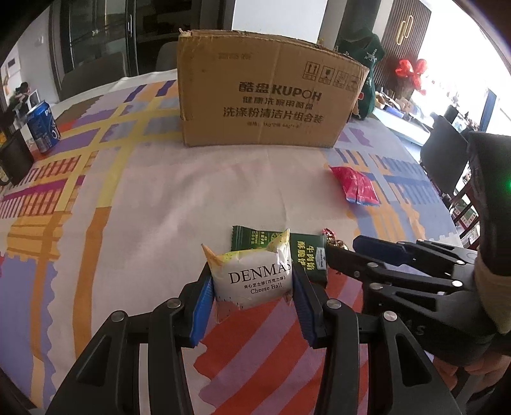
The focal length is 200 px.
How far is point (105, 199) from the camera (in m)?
0.183
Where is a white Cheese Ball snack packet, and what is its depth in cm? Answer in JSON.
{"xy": [249, 278], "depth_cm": 9.9}
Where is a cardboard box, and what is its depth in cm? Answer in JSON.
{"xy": [249, 88], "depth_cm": 18.5}
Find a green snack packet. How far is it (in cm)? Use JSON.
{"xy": [307, 248], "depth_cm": 16.9}
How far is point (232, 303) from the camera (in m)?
0.099
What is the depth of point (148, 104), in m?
0.321
